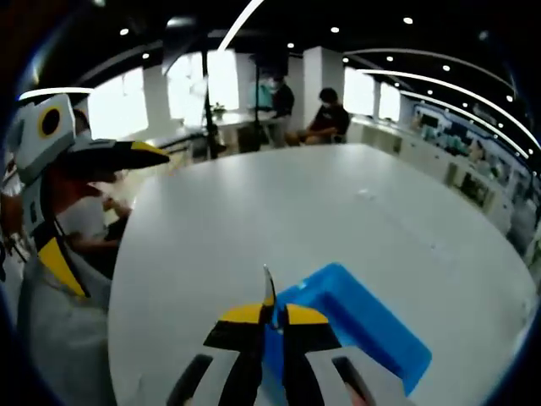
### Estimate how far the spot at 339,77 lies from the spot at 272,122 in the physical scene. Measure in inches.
approx. 86.7 inches

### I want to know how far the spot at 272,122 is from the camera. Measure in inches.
approx. 73.9 inches

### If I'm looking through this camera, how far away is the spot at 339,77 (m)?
approx. 2.558 metres

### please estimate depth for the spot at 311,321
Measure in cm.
approx. 7.9 centimetres

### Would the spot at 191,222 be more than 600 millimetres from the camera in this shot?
no

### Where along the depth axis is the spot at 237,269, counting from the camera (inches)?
approx. 9.9 inches

